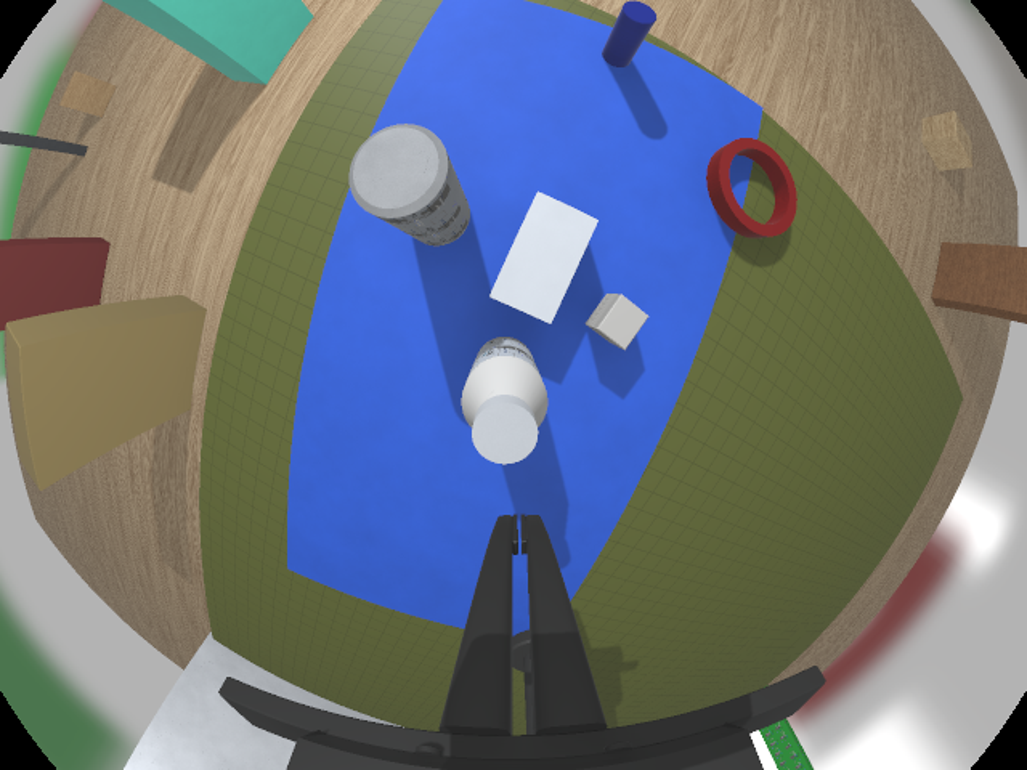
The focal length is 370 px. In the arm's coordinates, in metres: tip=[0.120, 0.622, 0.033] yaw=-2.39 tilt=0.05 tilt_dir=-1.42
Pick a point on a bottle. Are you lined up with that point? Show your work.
Bottle: pixel (504, 414)
Spot straight below the gripper: (514, 443)
Gap right in the image: about -0.004 m
Gap up in the image: about 0.026 m
Image right, in the arm's axes = (cos(yaw), sin(yaw)) = (cos(-2.39), sin(-2.39)) = (-0.731, -0.683)
Image up, in the arm's axes = (-sin(yaw), cos(yaw)) = (0.683, -0.731)
Move = gap right * image right + gap up * image up = -0.004 * (-0.731, -0.683) + 0.026 * (0.683, -0.731) = (0.021, -0.016) m
Target = tip + move = (0.120, 0.622) + (0.021, -0.016) = (0.141, 0.606) m
Length of the move = sqrt(0.021^2 + (-0.016)^2) = 0.026 m
Lined up (within 0.02 m)? 0.026 >= 0.02, so no
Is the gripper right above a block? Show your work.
Block: pixel (617, 320)
Spot straight below the gripper: (514, 443)
Gap right in the image: about 0.081 m
Gap up in the image: about 0.057 m
Image right, in the arm's axes = (cos(yaw), sin(yaw)) = (cos(-2.39), sin(-2.39)) = (-0.731, -0.683)
Image up, in the arm's axes = (-sin(yaw), cos(yaw)) = (0.683, -0.731)
Move = gap right * image right + gap up * image up = 0.081 * (-0.731, -0.683) + 0.057 * (0.683, -0.731) = (-0.020, -0.097) m
Target = tip + move = (0.120, 0.622) + (-0.020, -0.097) = (0.100, 0.525) m
Length of the move = sqrt((-0.020)^2 + (-0.097)^2) = 0.099 m
Lined up (within 0.02 m)? 0.099 >= 0.02, so no
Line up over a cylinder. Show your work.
Cylinder: pixel (628, 32)
Spot straight below the gripper: (514, 443)
Gap right in the image: about 0.102 m
Gap up in the image: about 0.304 m
Image right, in the arm's axes = (cos(yaw), sin(yaw)) = (cos(-2.39), sin(-2.39)) = (-0.731, -0.683)
Image up, in the arm's axes = (-sin(yaw), cos(yaw)) = (0.683, -0.731)
Move = gap right * image right + gap up * image up = 0.102 * (-0.731, -0.683) + 0.304 * (0.683, -0.731) = (0.133, -0.292) m
Target = tip + move = (0.120, 0.622) + (0.133, -0.292) = (0.253, 0.330) m
Length of the move = sqrt(0.133^2 + (-0.292)^2) = 0.321 m
Lined up before moving (within 0.02 m)? 0.321 >= 0.02, so no
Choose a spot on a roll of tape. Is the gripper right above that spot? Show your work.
Roll of tape: pixel (777, 182)
Spot straight below the gripper: (514, 443)
Gap right in the image: about 0.273 m
Gap up in the image: about 0.202 m
Image right, in the arm's axes = (cos(yaw), sin(yaw)) = (cos(-2.39), sin(-2.39)) = (-0.731, -0.683)
Image up, in the arm's axes = (-sin(yaw), cos(yaw)) = (0.683, -0.731)
Move = gap right * image right + gap up * image up = 0.273 * (-0.731, -0.683) + 0.202 * (0.683, -0.731) = (-0.062, -0.334) m
Target = tip + move = (0.120, 0.622) + (-0.062, -0.334) = (0.058, 0.288) m
Length of the move = sqrt((-0.062)^2 + (-0.334)^2) = 0.340 m
Lined up (within 0.02 m)? 0.340 >= 0.02, so no
